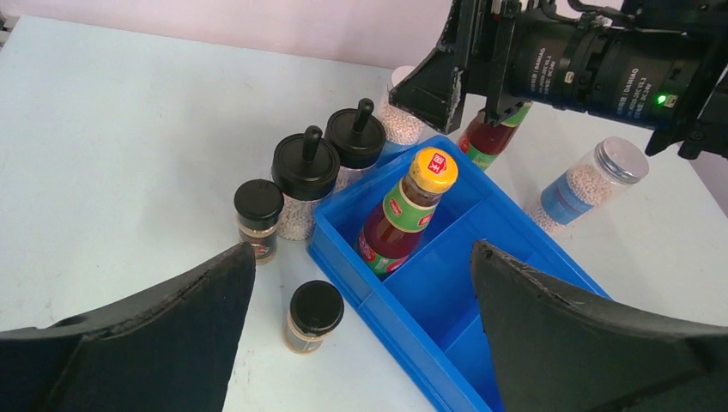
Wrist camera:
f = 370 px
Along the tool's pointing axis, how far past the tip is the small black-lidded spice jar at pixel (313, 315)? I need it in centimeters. 3.1
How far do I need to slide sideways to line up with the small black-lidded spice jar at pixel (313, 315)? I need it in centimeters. 3.7 to the left
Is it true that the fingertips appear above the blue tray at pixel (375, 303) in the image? yes
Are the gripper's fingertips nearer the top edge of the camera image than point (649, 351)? yes
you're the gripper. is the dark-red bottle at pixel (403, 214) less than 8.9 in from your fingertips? yes
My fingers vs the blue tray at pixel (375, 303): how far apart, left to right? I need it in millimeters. 11 to the right
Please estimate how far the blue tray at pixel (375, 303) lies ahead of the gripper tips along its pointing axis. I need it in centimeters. 6.9
